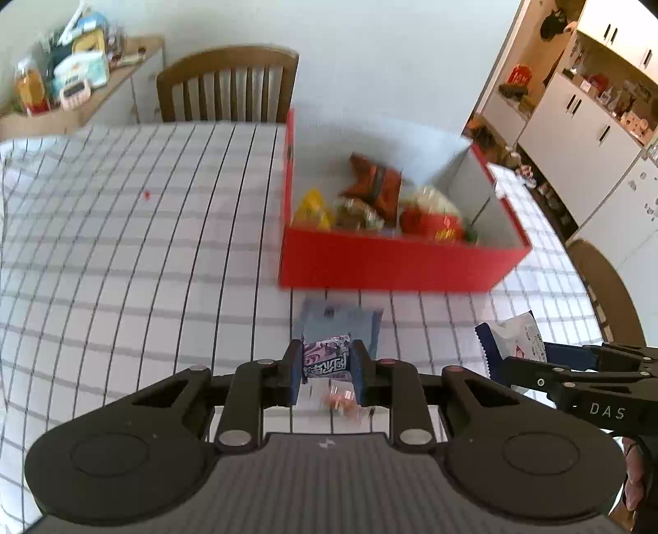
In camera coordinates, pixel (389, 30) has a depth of 82.5 cm.
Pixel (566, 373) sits 13.5 cm from the camera.
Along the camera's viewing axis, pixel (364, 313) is 31.1 cm out.
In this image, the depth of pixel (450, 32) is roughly 81.3 cm.
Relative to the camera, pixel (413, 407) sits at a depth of 7.1 cm.
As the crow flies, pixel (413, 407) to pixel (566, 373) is 13.9 cm.
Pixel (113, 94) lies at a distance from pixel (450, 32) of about 112.7 cm.
